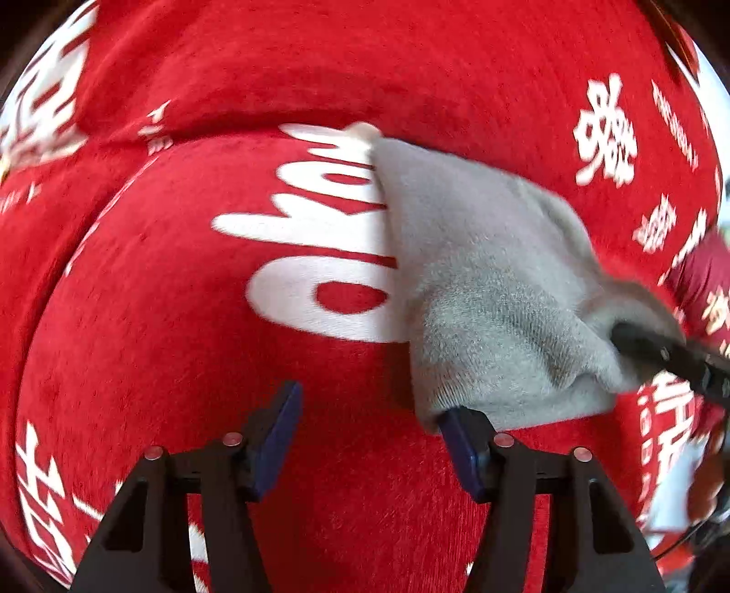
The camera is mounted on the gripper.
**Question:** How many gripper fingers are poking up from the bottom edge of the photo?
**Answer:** Two fingers

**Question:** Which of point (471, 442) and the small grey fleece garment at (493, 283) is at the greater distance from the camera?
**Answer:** the small grey fleece garment at (493, 283)

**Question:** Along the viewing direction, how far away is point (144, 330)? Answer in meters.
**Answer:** 0.123 meters

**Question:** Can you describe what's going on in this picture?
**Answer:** A soft grey piece of fabric lies folded on a red cloth decorated with white lettering and characters. Black gripper fingers reach in from the bottom of the view, and another dark tool is touching the grey fabric from the right.

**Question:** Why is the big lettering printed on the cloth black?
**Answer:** The big lettering is actually white, not black.

